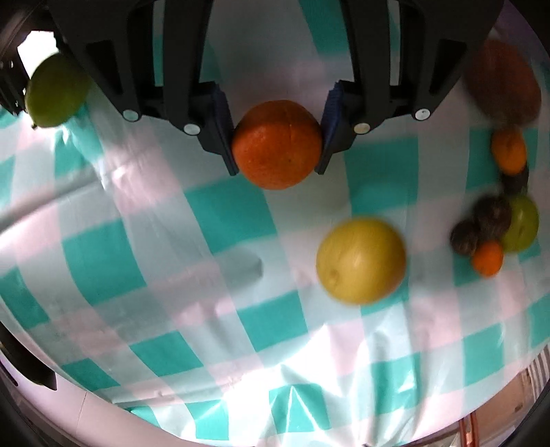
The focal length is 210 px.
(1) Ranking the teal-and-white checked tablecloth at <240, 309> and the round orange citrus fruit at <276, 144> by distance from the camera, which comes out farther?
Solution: the teal-and-white checked tablecloth
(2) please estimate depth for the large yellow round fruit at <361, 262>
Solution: 10.5 cm
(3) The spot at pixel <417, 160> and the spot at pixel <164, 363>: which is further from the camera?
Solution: the spot at pixel <164, 363>
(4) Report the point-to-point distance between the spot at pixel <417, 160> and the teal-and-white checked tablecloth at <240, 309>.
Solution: 17.2 cm
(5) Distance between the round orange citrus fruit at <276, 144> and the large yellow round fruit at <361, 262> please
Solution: 7.3 cm
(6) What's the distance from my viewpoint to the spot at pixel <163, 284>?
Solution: 12.4 cm
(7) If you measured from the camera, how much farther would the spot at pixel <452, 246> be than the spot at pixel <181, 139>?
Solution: 3.6 cm
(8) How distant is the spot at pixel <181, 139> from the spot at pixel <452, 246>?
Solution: 24.4 cm
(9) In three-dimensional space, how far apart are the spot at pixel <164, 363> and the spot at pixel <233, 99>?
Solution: 21.1 cm
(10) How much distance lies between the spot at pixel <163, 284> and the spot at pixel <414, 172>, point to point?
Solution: 18.8 cm
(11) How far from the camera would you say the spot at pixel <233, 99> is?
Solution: 10.3 cm
